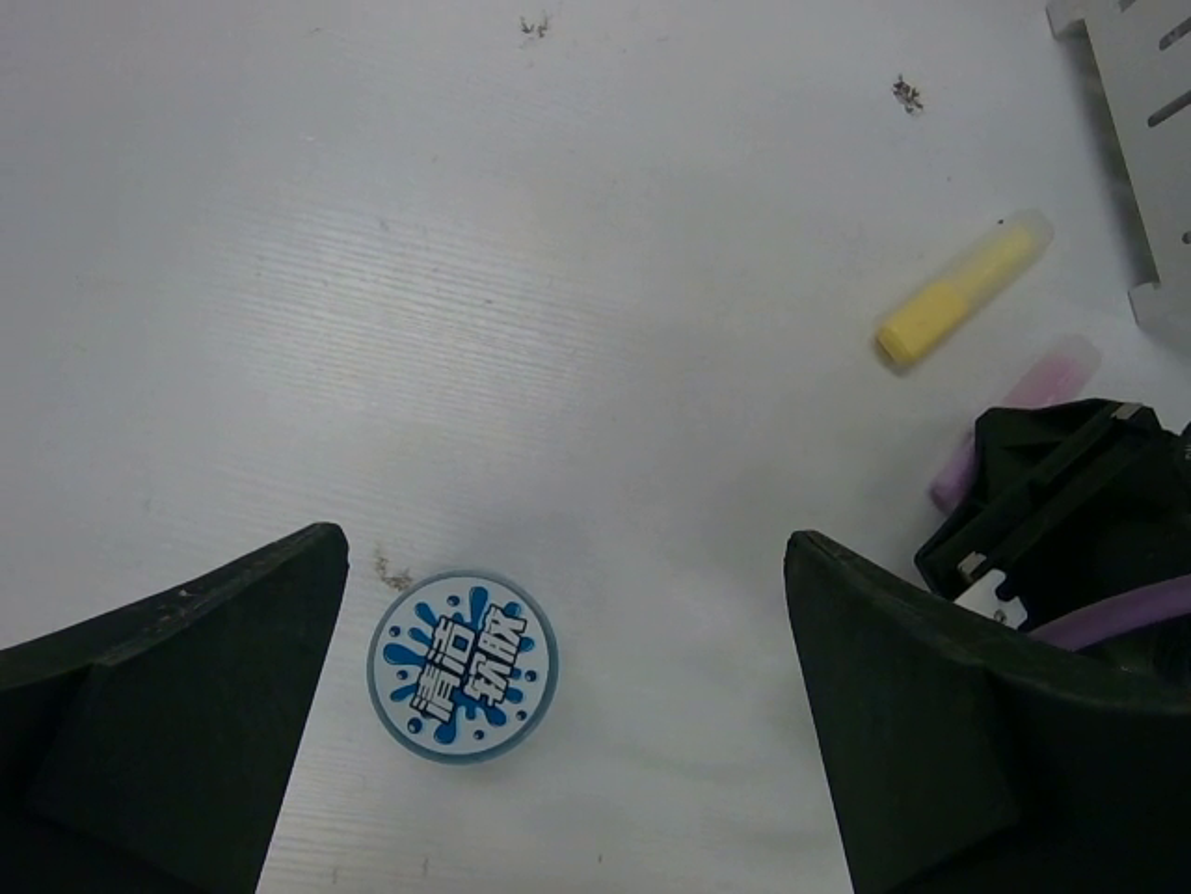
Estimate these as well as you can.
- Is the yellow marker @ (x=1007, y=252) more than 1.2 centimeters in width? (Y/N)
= Y
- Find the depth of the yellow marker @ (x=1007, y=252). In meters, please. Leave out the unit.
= 0.361
